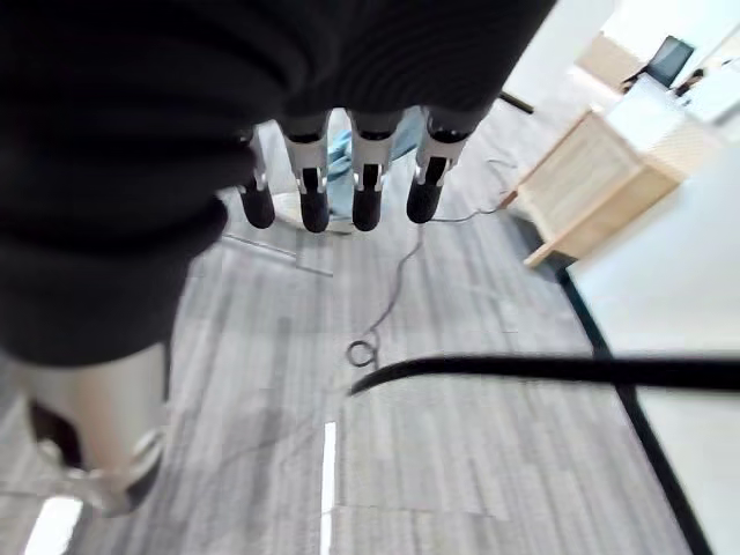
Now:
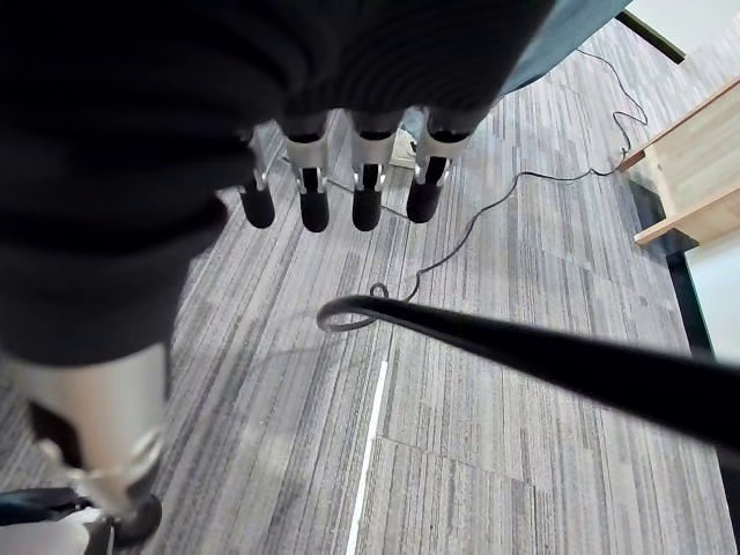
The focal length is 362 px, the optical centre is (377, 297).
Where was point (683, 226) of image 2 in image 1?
moved
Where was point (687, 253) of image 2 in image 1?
moved
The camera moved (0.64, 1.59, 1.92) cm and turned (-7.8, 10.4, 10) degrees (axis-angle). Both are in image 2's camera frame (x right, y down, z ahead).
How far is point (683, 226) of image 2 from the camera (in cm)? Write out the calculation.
Match in image 1: it moved, so can't triangulate
Depth ≈ 5.4 cm
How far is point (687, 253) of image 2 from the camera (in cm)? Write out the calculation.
Match in image 1: it moved, so can't triangulate
Depth ≈ 5.5 cm
